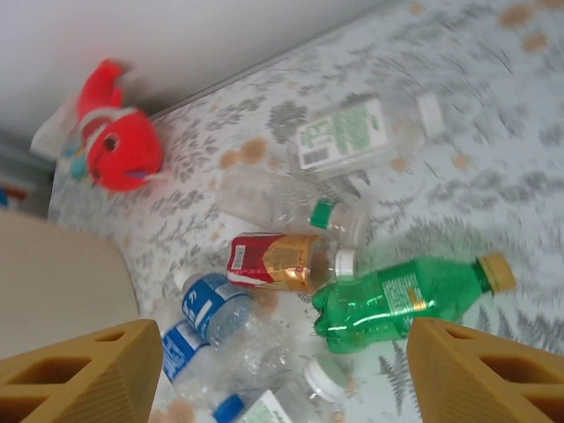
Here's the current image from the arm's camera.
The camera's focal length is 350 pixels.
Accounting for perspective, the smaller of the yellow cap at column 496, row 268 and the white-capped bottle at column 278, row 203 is the yellow cap.
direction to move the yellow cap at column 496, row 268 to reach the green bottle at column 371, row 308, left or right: left
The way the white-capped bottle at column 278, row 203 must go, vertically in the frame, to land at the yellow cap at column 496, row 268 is down.
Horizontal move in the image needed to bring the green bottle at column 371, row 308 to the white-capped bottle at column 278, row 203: left.
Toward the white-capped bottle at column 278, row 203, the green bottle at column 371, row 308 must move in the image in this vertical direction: up.
